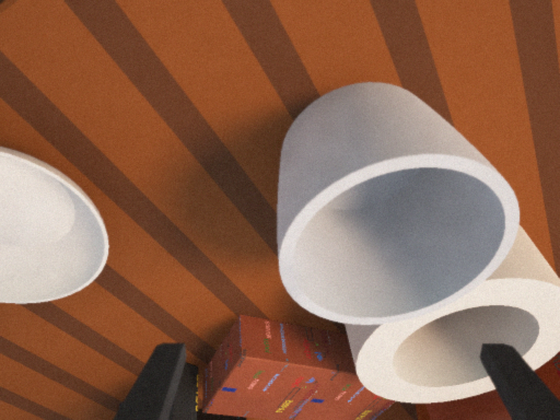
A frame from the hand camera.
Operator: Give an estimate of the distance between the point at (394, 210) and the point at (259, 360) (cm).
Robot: 11.5
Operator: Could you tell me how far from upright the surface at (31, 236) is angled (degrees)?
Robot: 90
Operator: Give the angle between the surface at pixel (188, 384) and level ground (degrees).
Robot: 90
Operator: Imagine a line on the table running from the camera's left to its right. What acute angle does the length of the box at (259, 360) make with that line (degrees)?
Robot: 25
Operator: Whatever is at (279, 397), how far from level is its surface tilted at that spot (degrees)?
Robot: 0
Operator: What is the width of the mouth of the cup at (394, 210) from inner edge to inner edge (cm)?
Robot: 7.5
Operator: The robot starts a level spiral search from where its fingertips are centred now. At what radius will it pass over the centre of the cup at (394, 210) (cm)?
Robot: 3.5
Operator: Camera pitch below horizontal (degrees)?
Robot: 48
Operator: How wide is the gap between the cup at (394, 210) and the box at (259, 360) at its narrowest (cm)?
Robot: 8.6
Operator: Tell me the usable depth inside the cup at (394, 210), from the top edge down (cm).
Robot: 5.9
